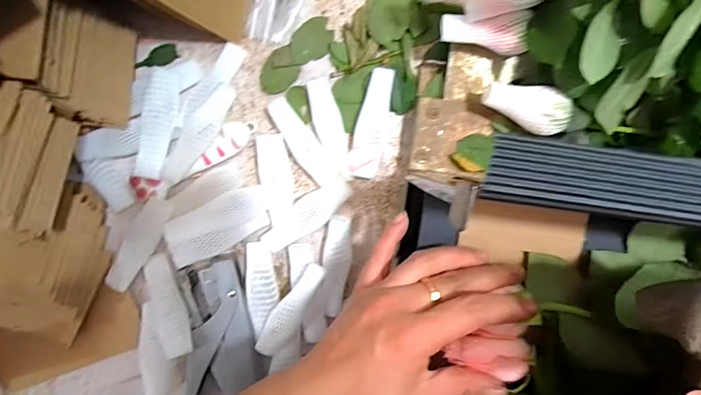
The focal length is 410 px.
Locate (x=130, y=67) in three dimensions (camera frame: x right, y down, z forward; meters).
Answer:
(-0.177, -0.104, 0.330)

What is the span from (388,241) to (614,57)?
0.639 feet

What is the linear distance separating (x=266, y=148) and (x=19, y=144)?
0.16 m

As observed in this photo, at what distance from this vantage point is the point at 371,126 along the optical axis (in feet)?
1.15

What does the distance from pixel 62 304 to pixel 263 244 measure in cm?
15.8

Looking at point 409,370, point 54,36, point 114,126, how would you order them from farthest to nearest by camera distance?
1. point 114,126
2. point 54,36
3. point 409,370

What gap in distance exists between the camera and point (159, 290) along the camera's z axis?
0.34 metres

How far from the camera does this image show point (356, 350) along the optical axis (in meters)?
0.22

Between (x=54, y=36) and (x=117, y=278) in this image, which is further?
(x=117, y=278)

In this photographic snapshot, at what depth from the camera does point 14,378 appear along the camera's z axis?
1.186ft

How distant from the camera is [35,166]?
0.829ft

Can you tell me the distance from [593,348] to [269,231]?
0.25m

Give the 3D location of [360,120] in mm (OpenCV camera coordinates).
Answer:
(9, -65, 347)

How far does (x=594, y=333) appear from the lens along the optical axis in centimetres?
24.6

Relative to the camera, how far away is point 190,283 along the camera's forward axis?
34.6 cm

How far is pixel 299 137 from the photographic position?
0.35 metres

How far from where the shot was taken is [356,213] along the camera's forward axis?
1.210ft

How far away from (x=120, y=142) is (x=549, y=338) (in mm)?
354

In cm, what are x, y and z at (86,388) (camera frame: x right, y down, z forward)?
(-23.7, 17.2, 36.9)

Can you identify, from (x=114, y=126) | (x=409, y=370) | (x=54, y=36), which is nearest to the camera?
(x=409, y=370)

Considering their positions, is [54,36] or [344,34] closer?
[54,36]

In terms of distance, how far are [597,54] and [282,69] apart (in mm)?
237

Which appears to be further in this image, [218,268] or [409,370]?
[218,268]
